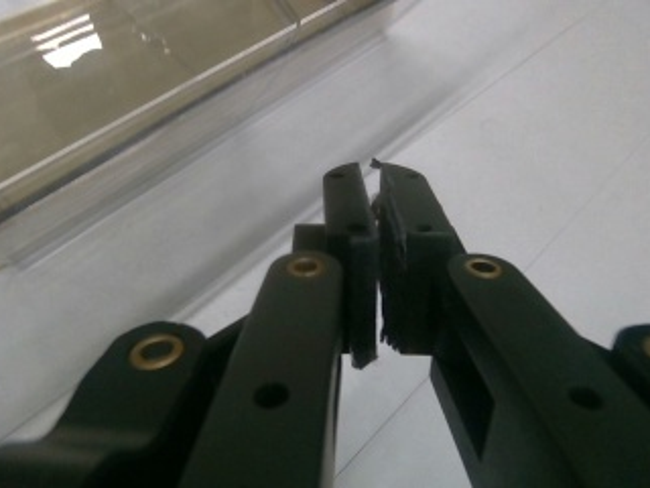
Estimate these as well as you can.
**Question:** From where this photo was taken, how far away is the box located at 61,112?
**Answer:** Around 23.1 centimetres.

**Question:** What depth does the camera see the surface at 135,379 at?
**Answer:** Around 5.9 centimetres.

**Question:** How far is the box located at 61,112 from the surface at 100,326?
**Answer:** Around 11.9 centimetres.

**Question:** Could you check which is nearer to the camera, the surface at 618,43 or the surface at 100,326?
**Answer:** The surface at 100,326.

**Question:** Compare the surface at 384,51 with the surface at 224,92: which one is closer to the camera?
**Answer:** The surface at 224,92.

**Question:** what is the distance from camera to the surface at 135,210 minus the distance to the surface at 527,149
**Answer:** Around -4.5 centimetres.

